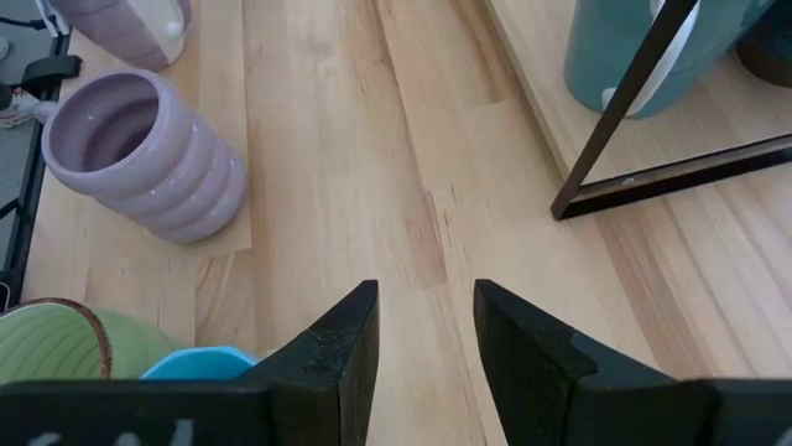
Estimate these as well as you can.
Prompt: Is the ringed purple mug at <119, 118> too wide for a parallel gripper with a 5 centimeters stroke?
Response: yes

Prompt: Toward the blue mug at <611, 24>, how far does the ringed purple mug at <119, 118> need to go in each camera direction: left/right, up/down, forward/back? (Unit: centimeters) Roughly is fine.
Response: right 30 / up 4 / back 6

